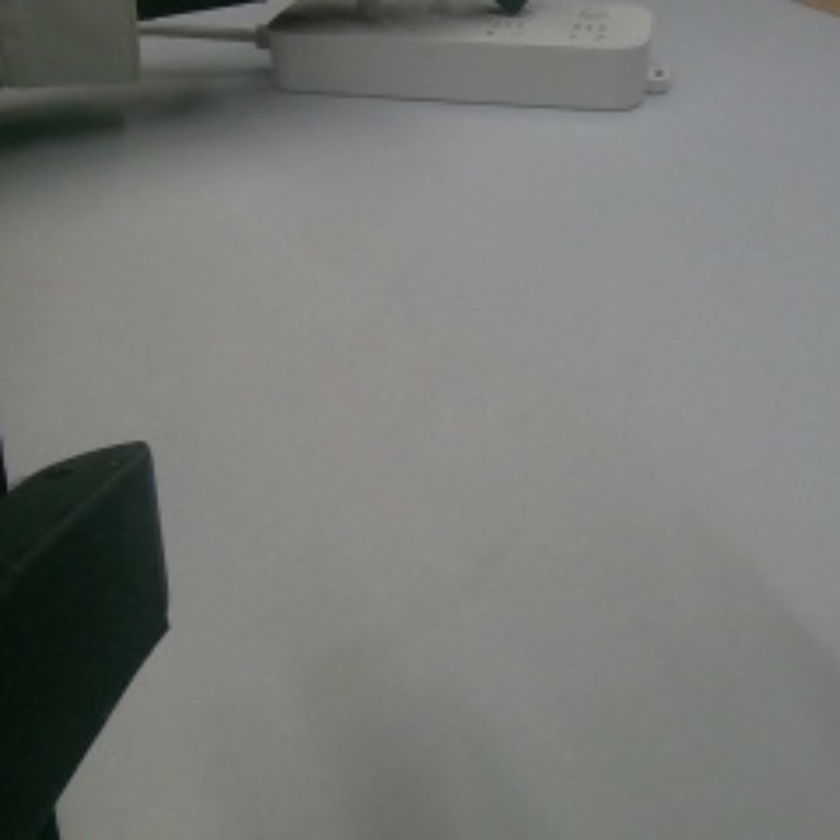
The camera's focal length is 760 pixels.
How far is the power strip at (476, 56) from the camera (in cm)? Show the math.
True span ≈ 19.3 cm
Edge pixels: (271, 56), (649, 56)
Span in the image = 649 - 271 = 378 px
Distance = focal length * true span / span in the image = 760 * 19.3 / 378 = 38.8 cm
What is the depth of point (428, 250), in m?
0.293
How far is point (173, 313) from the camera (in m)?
0.267
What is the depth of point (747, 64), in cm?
41.8
